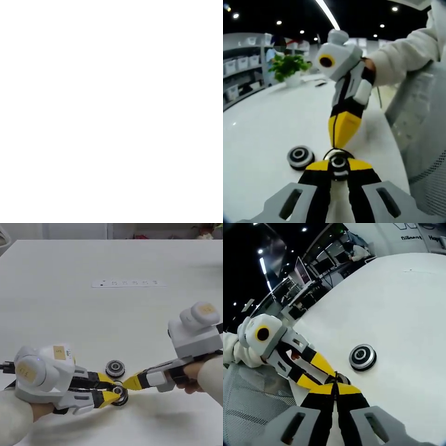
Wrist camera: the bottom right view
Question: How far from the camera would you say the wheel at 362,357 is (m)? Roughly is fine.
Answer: 0.14 meters.

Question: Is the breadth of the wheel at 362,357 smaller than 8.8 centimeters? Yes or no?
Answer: Yes.

